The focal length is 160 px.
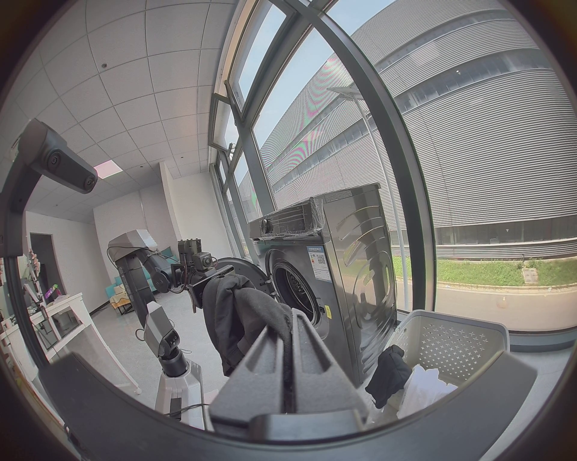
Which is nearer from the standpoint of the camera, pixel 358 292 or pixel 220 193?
pixel 358 292

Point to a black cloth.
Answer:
(389,374)

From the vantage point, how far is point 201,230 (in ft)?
13.675

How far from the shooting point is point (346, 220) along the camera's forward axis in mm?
460

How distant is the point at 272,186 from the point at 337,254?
5.013 ft

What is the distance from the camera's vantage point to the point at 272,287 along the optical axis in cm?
84.6

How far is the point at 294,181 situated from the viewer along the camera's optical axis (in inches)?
55.28

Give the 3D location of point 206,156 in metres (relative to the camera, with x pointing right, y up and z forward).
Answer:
(-2.132, 1.942, 3.572)

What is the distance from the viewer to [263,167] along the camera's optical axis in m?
1.817

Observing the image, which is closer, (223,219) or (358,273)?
(358,273)

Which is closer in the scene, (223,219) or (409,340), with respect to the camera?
(409,340)

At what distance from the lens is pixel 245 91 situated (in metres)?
1.547

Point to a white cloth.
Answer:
(424,387)

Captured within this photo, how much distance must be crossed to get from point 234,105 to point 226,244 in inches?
145.46

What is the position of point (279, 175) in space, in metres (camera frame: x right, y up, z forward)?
(-0.093, 0.584, 1.589)

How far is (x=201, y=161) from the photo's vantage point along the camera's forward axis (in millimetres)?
3714

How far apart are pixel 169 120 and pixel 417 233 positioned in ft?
11.215

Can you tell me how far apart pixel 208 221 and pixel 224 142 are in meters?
2.339

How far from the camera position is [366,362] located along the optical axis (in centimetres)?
50.6
